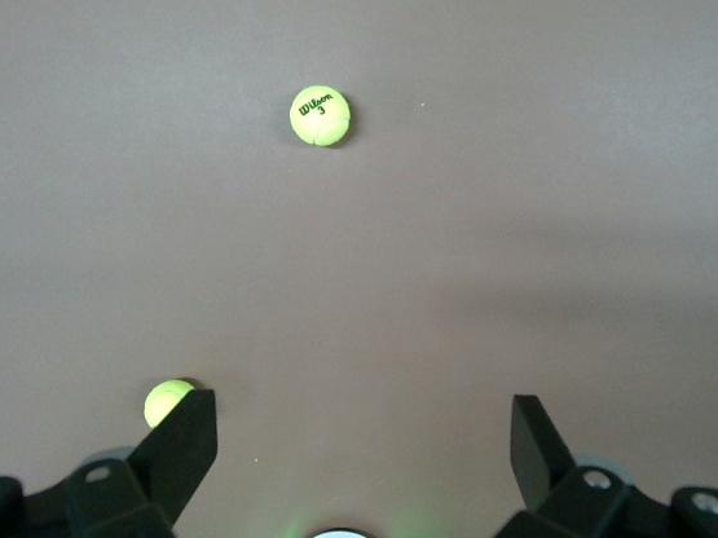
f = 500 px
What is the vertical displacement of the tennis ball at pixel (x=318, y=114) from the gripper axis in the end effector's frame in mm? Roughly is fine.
Up by 160 mm.
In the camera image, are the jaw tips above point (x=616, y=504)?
Yes.
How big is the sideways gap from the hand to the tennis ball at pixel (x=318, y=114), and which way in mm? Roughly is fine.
Left by 77 mm.
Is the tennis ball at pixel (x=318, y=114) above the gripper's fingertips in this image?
Yes.
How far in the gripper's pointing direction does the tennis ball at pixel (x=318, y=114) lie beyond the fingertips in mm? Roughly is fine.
About 413 mm.
